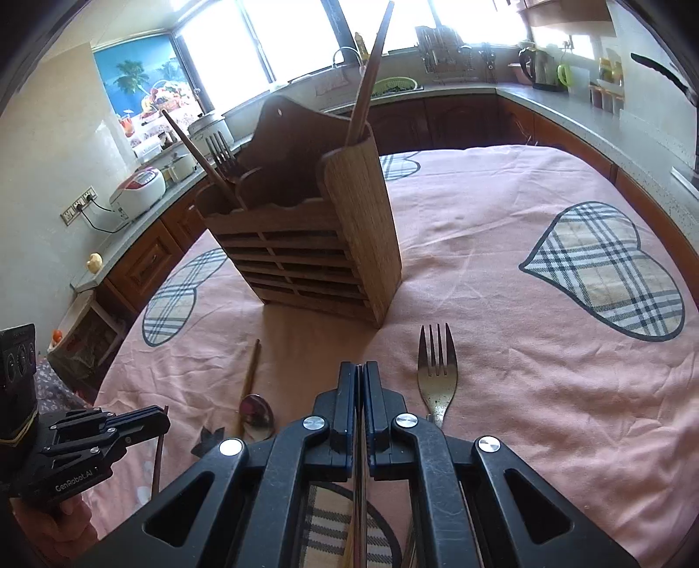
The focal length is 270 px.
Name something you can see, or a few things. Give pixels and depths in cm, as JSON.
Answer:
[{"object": "fork", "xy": [437, 371], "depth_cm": 17.6}]

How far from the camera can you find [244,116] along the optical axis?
1.685 metres

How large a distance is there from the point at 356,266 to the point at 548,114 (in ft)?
2.537

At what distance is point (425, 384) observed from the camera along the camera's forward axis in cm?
17.3

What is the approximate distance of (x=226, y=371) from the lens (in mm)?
232

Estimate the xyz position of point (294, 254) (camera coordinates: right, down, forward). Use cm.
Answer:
(-4.4, -3.4, 19.4)

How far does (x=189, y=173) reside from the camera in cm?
120.4

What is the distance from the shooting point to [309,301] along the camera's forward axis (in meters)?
0.239

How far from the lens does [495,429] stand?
137mm

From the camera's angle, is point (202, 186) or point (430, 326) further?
point (202, 186)

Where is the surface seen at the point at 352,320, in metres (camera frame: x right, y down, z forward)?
(-0.002, 0.018, 0.233)

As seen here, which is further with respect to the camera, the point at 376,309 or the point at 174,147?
the point at 174,147

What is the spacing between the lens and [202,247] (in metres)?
0.468

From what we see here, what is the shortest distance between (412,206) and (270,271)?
0.202 meters

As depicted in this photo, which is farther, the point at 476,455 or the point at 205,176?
the point at 205,176

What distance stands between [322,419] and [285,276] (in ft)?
0.537

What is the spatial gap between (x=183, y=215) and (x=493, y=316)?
4.274 ft

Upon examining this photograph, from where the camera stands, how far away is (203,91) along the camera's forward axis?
61.17 inches
